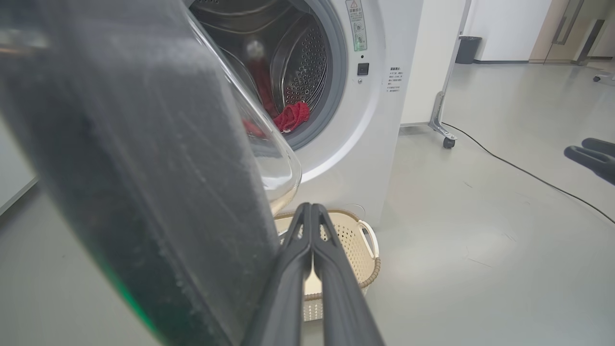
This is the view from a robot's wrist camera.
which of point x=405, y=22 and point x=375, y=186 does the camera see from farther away Point x=375, y=186.
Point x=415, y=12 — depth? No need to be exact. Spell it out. Fifteen inches.
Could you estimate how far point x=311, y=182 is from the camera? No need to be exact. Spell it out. Twenty-three inches.
